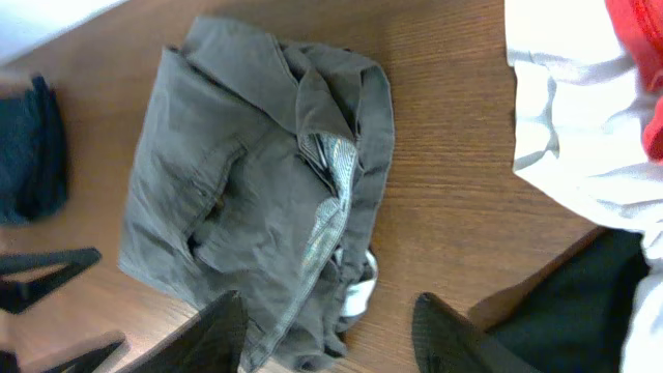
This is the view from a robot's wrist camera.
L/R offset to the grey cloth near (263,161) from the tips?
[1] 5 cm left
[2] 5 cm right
[1]
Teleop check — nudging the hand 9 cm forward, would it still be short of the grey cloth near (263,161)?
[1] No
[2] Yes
[2]
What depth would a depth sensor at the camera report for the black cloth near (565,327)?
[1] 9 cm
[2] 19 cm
[2]
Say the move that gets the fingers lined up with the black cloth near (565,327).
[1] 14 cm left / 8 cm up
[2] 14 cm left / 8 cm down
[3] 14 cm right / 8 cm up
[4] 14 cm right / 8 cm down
[4]
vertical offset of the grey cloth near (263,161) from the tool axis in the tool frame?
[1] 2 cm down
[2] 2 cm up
[1]
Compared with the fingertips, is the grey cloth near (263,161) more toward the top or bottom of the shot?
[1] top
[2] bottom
[1]
